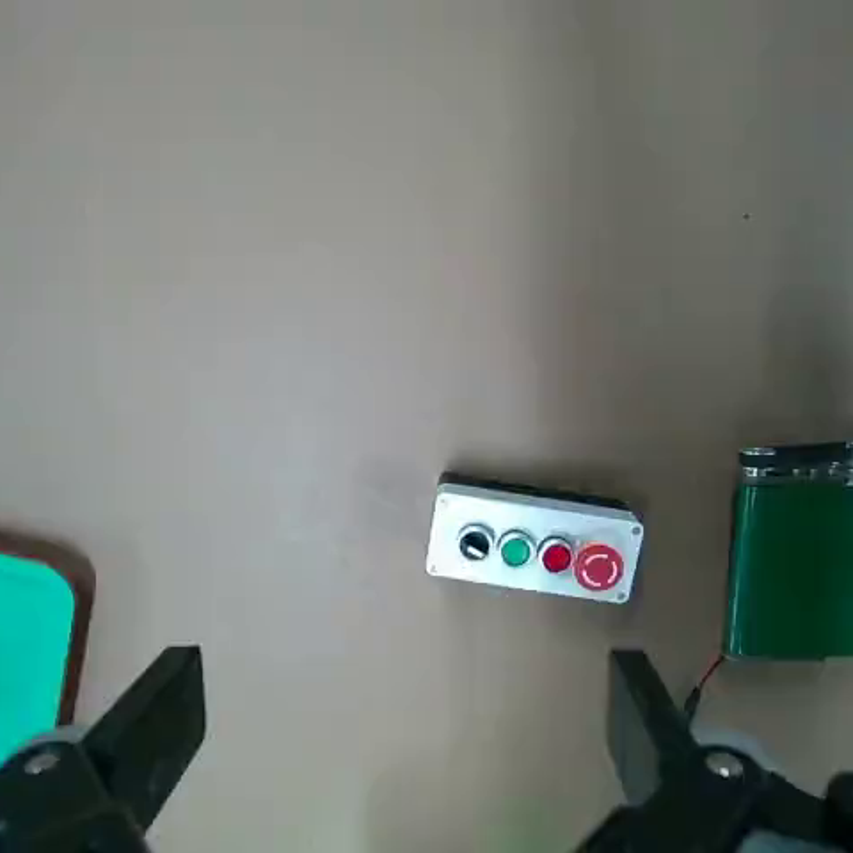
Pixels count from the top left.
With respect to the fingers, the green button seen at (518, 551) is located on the right.
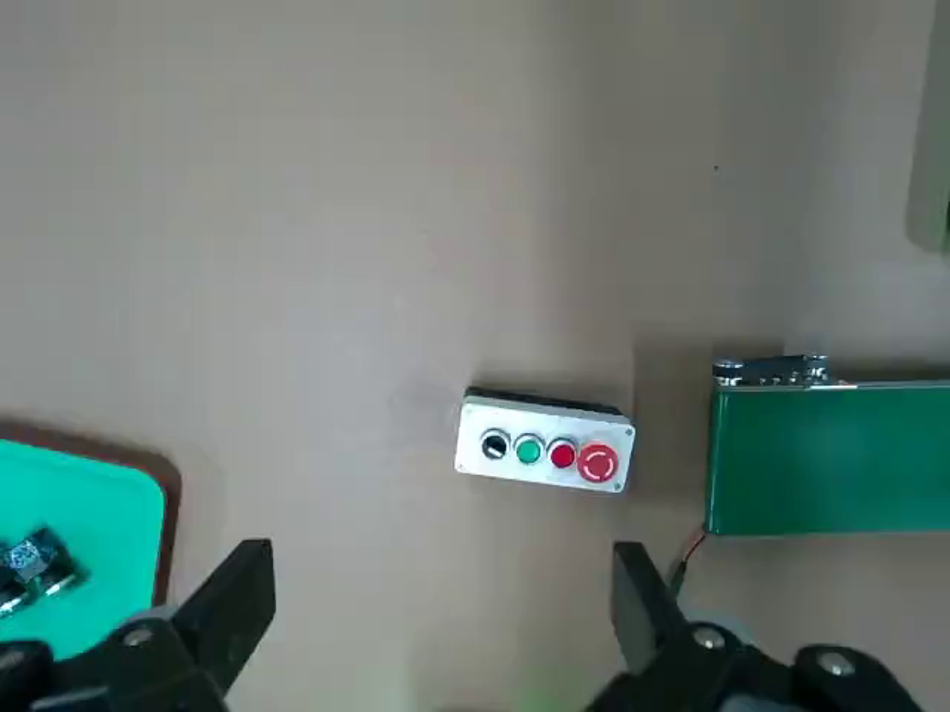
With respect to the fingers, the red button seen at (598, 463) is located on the right.
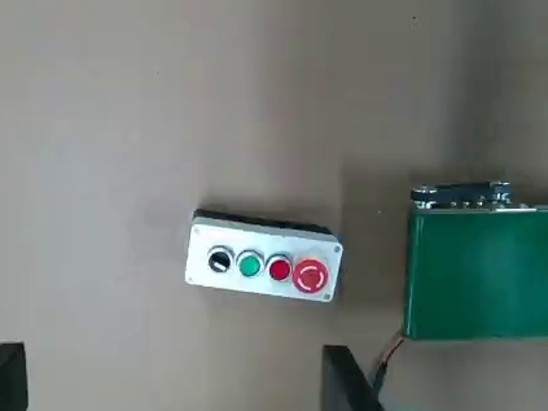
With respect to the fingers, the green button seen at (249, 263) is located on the right.
